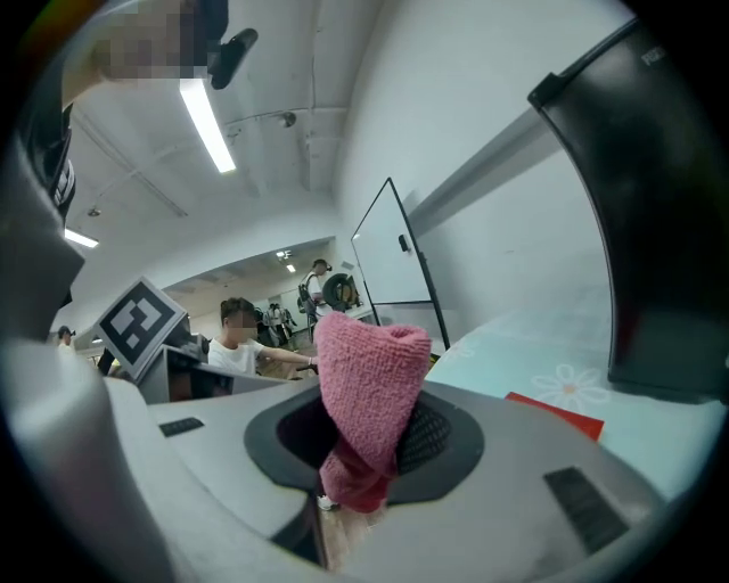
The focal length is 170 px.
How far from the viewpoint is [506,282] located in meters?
0.814

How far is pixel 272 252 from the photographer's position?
2.735 metres

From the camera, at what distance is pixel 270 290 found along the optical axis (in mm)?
4260

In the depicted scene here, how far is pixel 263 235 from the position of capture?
261.3cm

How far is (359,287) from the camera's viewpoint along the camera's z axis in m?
3.103

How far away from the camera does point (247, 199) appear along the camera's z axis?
2505 millimetres

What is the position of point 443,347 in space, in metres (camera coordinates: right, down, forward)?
(0.765, 0.580, 1.537)

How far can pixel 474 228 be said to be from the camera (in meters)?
0.914

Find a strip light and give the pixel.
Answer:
[206, 124]

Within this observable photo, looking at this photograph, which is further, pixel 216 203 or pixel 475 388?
pixel 216 203

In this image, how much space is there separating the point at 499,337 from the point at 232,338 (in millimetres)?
1330

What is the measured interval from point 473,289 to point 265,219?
3167mm

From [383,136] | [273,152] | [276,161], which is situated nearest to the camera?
[383,136]

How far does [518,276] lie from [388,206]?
3.107 feet

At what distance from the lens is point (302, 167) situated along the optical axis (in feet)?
8.036

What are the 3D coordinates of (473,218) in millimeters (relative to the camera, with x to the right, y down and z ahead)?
(655, -428, 896)

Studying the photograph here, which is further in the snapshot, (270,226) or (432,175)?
(270,226)

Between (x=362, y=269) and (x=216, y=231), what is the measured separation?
8.641 feet
